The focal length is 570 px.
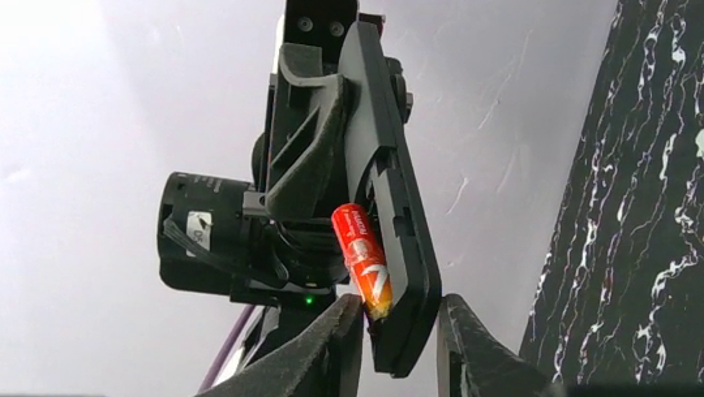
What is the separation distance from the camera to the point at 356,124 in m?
0.20

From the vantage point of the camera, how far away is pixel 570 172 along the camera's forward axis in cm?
77.5

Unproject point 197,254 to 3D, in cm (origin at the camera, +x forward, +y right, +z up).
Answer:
(34.9, -9.1, -3.4)

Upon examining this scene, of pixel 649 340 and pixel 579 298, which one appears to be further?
pixel 579 298

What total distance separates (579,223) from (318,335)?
67.1cm

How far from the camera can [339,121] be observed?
210 millimetres

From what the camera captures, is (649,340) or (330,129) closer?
(330,129)

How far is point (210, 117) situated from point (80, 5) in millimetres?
188

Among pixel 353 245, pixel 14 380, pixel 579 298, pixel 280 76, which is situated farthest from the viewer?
pixel 14 380

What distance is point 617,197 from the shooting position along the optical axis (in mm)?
643

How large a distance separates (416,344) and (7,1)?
2.438ft

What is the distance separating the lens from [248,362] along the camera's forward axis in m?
0.38

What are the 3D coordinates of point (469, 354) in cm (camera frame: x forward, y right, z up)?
(9.5, 2.0, -2.7)

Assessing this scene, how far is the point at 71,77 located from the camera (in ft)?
2.35

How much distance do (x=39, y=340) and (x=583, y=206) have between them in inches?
27.12

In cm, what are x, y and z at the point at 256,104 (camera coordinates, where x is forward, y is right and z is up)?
(74.2, -11.7, 11.7)

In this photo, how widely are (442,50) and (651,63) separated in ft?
0.88

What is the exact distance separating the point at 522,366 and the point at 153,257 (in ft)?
2.27

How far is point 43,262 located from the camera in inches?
27.89

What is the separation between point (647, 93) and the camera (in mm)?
649

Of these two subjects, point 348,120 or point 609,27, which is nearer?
point 348,120

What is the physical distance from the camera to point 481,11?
0.78 metres

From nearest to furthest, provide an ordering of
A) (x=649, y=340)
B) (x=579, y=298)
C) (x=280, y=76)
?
(x=280, y=76) < (x=649, y=340) < (x=579, y=298)
